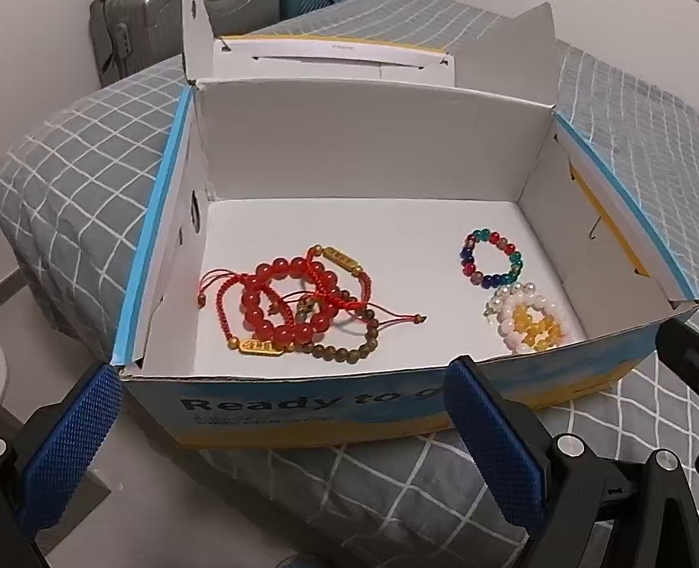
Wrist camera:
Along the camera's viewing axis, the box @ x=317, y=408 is 164 millimeters out.
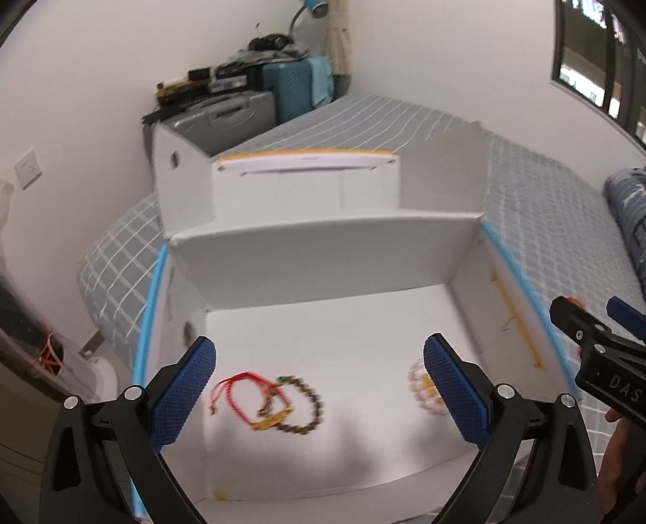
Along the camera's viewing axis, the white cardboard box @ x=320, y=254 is 252 millimeters out.
